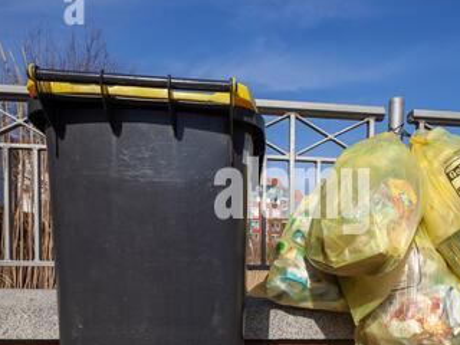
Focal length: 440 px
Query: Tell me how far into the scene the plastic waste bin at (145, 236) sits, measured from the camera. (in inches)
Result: 45.1 in
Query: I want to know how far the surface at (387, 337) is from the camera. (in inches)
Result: 54.8 in
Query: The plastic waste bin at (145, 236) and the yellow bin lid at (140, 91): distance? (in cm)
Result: 36.5 cm
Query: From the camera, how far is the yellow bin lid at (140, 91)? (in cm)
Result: 110.1 cm
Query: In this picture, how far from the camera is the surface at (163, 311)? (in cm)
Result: 115.7 cm
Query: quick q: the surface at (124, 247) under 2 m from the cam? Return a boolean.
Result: True
